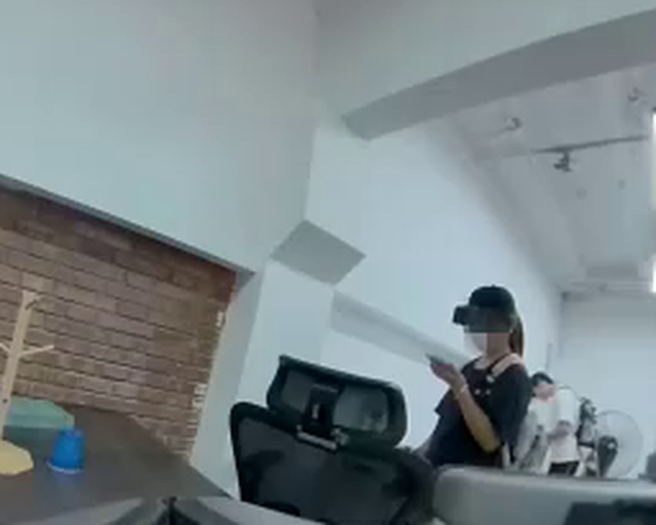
* **the point at 137,119 distance from lens:** 118.2 centimetres
* **the point at 119,11 camera depth:** 115.4 centimetres
* **spatial distance the point at 252,162 to the point at 47,354:** 108.7 centimetres
* **the point at 134,201 depth value:** 115.6 centimetres
* **lens-to-point at 252,162 distance:** 155.9 centimetres
* **viewer distance to the point at 47,354:** 99.4 centimetres
* **depth at the point at 247,446:** 95.1 centimetres
* **sensor-to-point at 70,119 distance:** 99.9 centimetres
